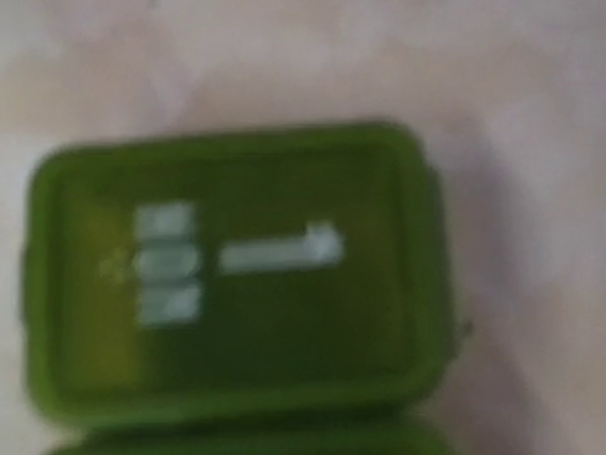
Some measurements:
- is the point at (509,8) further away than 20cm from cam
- No
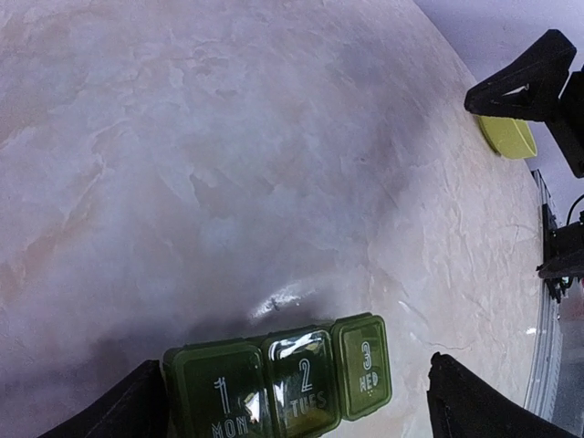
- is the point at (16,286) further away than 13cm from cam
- No
